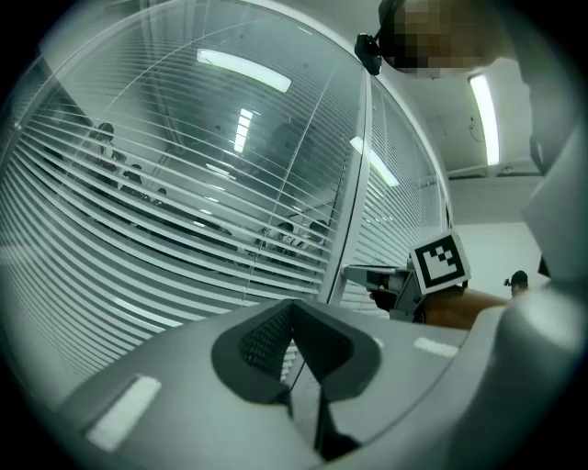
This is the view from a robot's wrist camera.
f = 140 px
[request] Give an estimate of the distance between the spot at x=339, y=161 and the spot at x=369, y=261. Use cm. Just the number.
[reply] 28.8
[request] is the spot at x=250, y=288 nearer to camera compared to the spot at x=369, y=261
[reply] Yes
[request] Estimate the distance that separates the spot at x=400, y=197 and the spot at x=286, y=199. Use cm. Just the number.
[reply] 50.8
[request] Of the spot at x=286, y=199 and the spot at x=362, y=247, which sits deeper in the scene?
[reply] spot at x=362, y=247
